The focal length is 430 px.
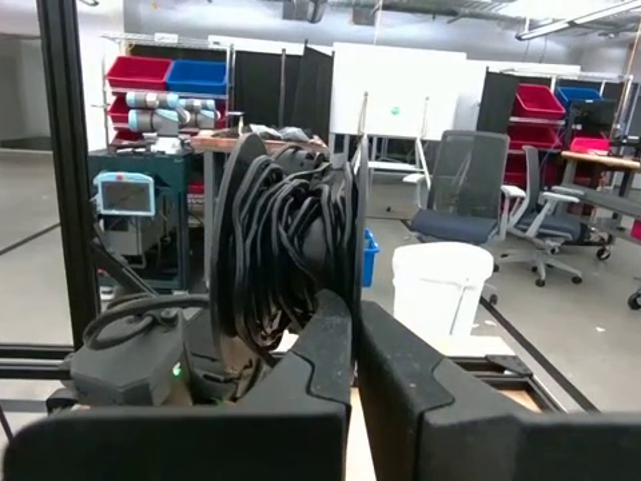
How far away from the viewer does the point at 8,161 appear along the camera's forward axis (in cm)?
559.2

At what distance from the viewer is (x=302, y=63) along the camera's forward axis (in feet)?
12.20

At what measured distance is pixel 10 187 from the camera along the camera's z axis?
4867 millimetres

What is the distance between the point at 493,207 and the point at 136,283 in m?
2.67

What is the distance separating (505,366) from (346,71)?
442.8cm

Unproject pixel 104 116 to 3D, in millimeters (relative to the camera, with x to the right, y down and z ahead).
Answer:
(-1848, -1056, 3638)

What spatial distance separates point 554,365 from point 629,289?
5.434ft

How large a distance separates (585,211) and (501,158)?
152.9 cm

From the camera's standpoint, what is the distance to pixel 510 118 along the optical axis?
13.534 feet

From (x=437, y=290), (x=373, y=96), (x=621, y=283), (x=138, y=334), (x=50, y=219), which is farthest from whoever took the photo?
(x=373, y=96)

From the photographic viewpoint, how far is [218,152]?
2.48 metres

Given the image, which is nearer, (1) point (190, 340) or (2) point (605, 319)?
(1) point (190, 340)

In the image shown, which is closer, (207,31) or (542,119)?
(542,119)

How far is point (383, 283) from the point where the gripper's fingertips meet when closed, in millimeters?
2970

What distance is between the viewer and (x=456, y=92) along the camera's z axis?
4739mm

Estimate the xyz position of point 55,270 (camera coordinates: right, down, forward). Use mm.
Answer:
(-1807, 206, 2879)

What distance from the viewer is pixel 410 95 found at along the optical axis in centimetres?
477.7

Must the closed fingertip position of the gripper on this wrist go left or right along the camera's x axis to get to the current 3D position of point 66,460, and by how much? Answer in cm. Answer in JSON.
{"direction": "left", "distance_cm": 2.9}

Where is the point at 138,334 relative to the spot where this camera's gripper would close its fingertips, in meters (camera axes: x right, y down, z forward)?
(-0.129, 0.043, 0.172)

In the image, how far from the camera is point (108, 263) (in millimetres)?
626

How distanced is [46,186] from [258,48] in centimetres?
310.5

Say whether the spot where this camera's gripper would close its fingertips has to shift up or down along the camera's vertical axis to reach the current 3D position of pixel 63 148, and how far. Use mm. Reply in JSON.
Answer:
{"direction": "up", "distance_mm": 142}

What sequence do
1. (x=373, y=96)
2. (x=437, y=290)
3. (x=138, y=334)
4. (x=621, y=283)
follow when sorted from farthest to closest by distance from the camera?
(x=373, y=96) > (x=621, y=283) > (x=437, y=290) > (x=138, y=334)

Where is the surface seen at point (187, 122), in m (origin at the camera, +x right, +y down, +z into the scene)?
(-0.810, -0.718, 2.605)

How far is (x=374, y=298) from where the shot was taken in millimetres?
2778

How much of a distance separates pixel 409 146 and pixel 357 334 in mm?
5429
